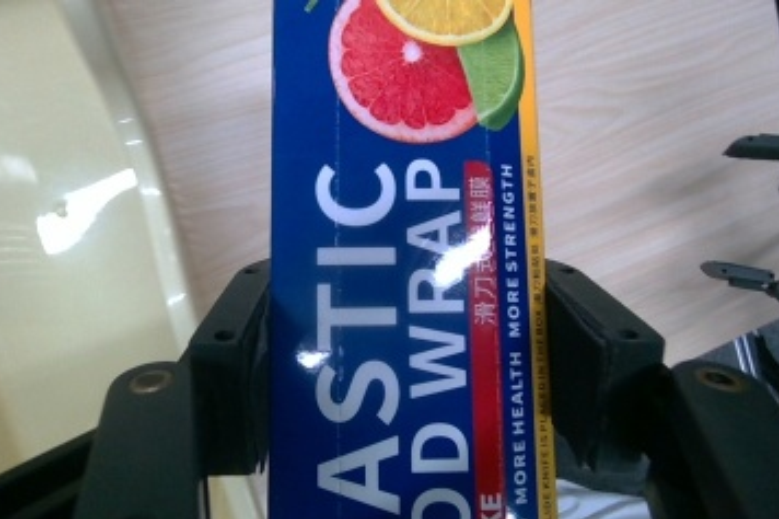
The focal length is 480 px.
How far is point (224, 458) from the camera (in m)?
0.075
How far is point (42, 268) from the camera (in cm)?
31.0
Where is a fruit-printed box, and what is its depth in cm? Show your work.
Pixel: (412, 425)
Edges: (274, 262), (543, 262)
Span in pixels = 543 - 274 = 269 px
Physical span ≈ 5.0 cm
Distance from the camera = focal length * physical span / span in pixels = 480 * 5.0 / 269 = 8.9 cm
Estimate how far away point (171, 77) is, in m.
0.323
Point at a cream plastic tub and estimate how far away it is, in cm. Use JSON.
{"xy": [40, 301], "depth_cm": 31.1}
